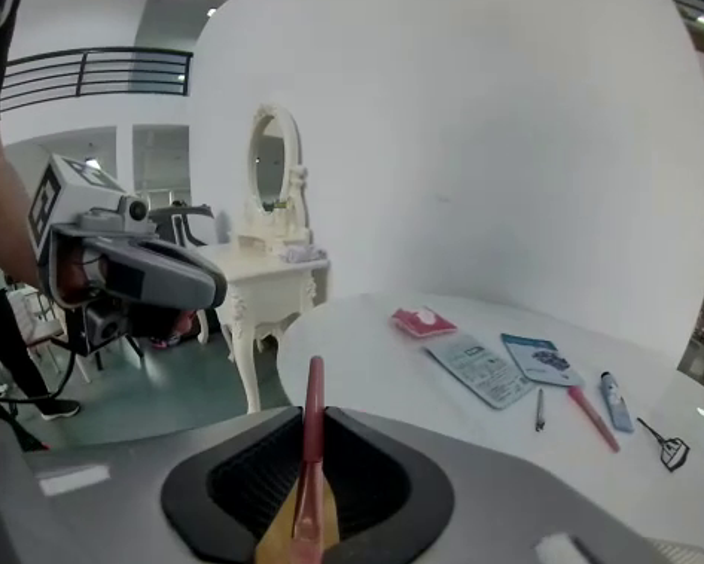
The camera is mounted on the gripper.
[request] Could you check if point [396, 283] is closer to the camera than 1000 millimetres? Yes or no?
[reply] Yes
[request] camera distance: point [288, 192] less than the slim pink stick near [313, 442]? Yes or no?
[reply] No
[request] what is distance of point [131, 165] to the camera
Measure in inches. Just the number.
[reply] 82.1
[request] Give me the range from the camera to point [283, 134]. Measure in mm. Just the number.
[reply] 975
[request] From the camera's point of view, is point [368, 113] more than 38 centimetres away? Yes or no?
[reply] Yes
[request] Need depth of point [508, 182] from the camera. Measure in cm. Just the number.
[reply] 52.9
